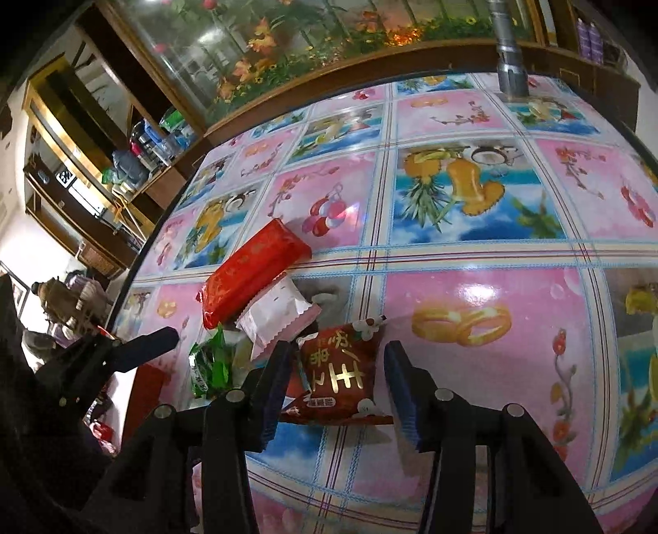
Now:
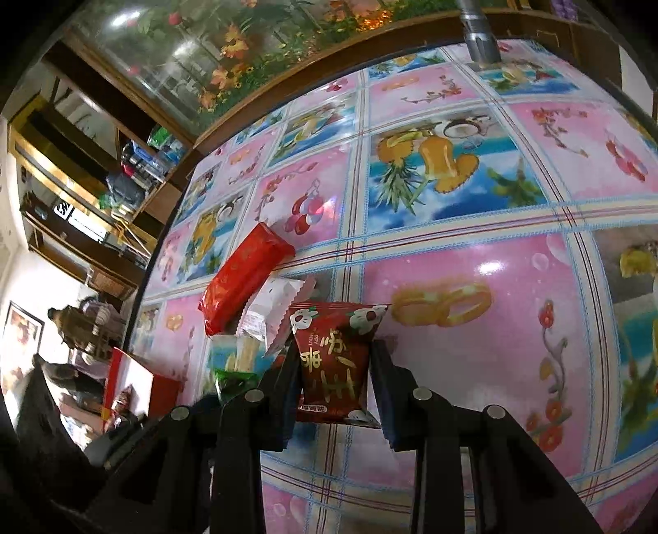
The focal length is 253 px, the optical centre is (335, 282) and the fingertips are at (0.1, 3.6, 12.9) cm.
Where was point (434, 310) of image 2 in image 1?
[456, 328]
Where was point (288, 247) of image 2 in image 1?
[305, 248]
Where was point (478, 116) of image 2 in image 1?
[505, 147]
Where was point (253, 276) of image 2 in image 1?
[263, 272]
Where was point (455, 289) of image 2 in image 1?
[476, 310]
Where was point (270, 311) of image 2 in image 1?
[279, 310]
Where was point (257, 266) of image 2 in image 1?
[269, 263]
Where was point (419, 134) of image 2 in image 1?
[447, 155]
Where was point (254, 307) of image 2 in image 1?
[261, 305]
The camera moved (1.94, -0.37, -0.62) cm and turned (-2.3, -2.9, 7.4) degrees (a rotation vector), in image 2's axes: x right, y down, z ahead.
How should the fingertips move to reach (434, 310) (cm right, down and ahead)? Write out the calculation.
In image 1: (456, 328)
Lens distortion: too large to triangulate
Depth ≈ 12.1 cm
Right of the camera ≈ 5.0 cm
Down from the camera ≈ 1.4 cm
Offset = (right, down, depth) - fingertips = (5.0, 1.4, 12.1) - (0.1, 3.6, 12.9) = (4.9, -2.2, -0.8) cm
Would the fingertips close on that exact spot? no
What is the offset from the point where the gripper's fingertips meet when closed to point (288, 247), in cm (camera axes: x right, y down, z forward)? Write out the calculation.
In image 1: (305, 248)
Lens distortion: small
Without the rotation = (305, 248) rotated by (2.3, 2.9, -7.4) degrees = (313, 241)
Shift in x = 313 - 288 = 25 px
Pixels from centre = 313 - 335 = -22 px
Depth = (focal length * move right - pixels from centre * move ahead) / shift = (253 * 1.94 - (-22) * (-0.62)) / 25 = (490.82 - 13.64) / 25 = 477.18 / 25 = 19.1 cm
Right of the camera = (x - centre x) * depth / focal length = (288 - 335) * 19.1 / 253 = -3.5 cm
Down from the camera = (y - centre y) * depth / focal length = (247 - 282) * 19.1 / 253 = -2.6 cm
Offset = (right, down, depth) - fingertips = (-3.5, -2.6, 19.1) - (0.1, 3.6, 12.9) = (-3.6, -6.2, 6.2) cm
Would the fingertips close on that exact spot? no
